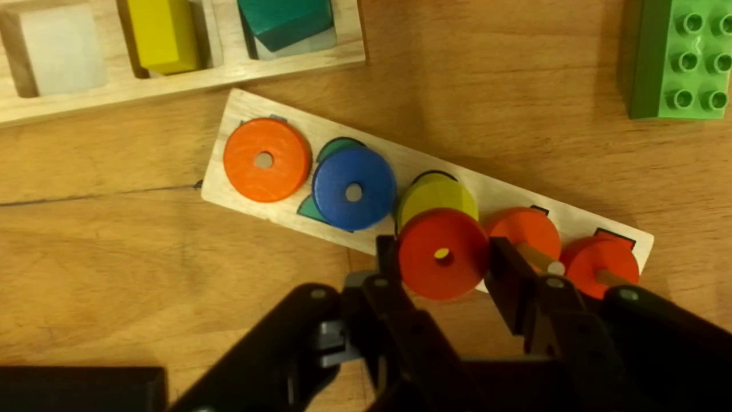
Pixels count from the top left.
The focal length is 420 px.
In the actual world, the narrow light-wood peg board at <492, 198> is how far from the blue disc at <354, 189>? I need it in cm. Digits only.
6.7

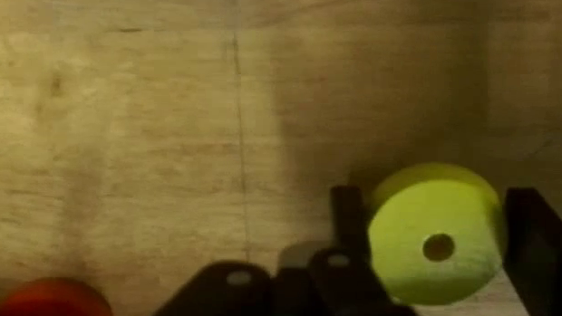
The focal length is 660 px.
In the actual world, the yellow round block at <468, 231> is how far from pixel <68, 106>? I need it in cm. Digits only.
11.2

